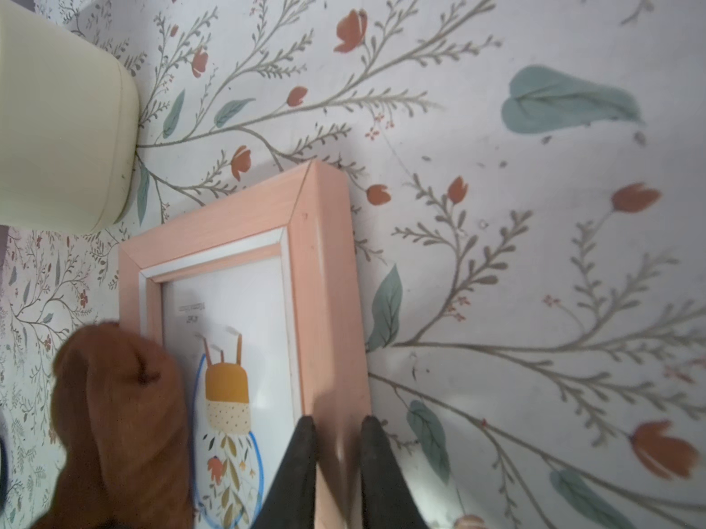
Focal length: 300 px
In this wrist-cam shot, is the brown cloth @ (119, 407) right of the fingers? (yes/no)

no

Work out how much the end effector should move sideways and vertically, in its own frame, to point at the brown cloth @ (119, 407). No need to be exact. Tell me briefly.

The gripper should go 10 cm left and 2 cm down.

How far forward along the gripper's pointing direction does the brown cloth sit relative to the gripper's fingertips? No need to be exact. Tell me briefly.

Still 3 cm.

